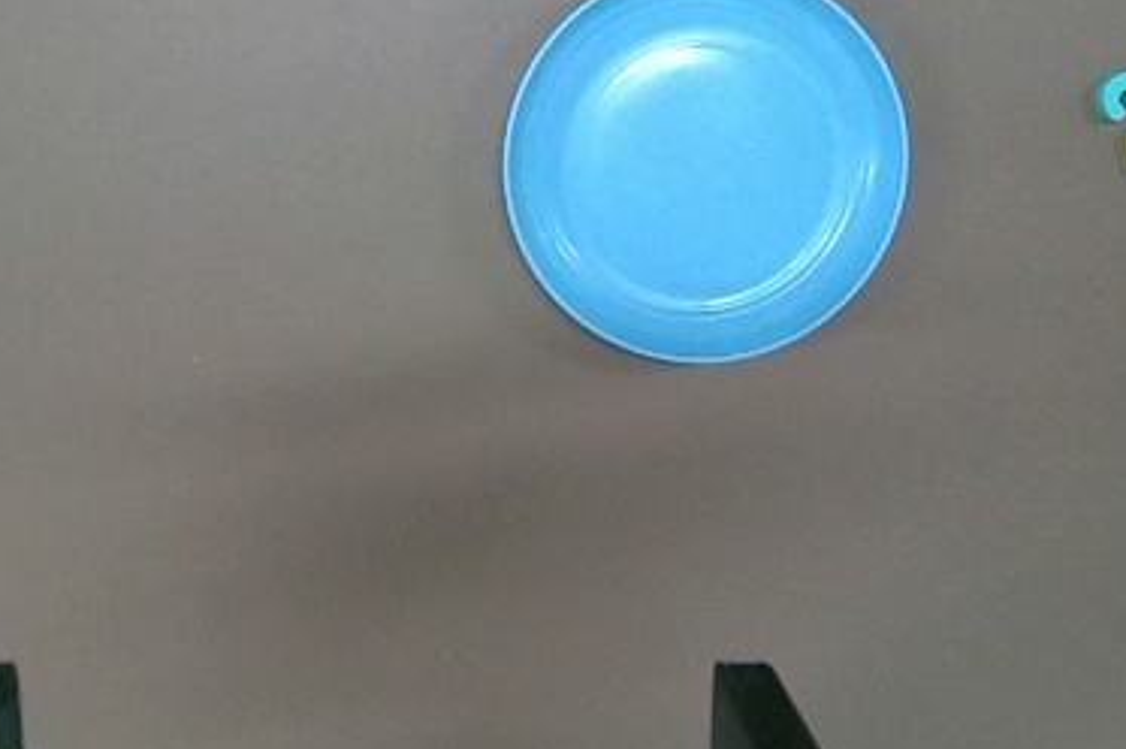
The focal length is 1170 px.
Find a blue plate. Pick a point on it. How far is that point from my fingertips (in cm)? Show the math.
Where the fingertips would meet: at (370, 688), depth ≈ 16.4 cm
Blue plate: at (707, 158), depth ≈ 58.8 cm
Ahead = object depth - fingertip depth = 58.8 - 16.4 = 42.4 cm
Right of the fingertips ≈ 14.3 cm
Down from the fingertips ≈ -10.6 cm
Total distance = √(ahead² + right² + down²) = √(42.4² + 14.3² + (-10.6)²) = 46.0 cm
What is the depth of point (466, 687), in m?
0.637
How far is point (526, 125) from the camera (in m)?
0.578
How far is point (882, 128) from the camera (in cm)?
57.1
